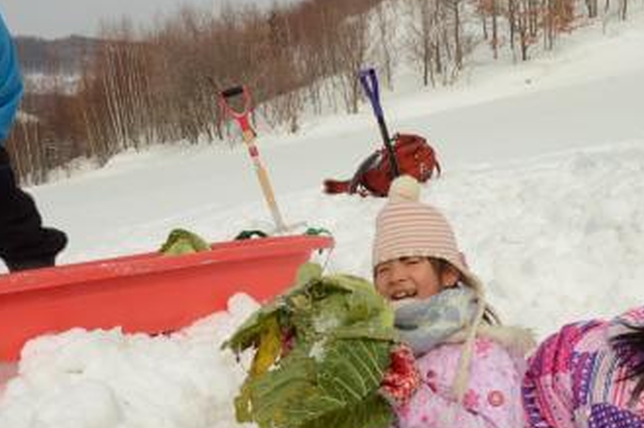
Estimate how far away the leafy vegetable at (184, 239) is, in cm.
296.5
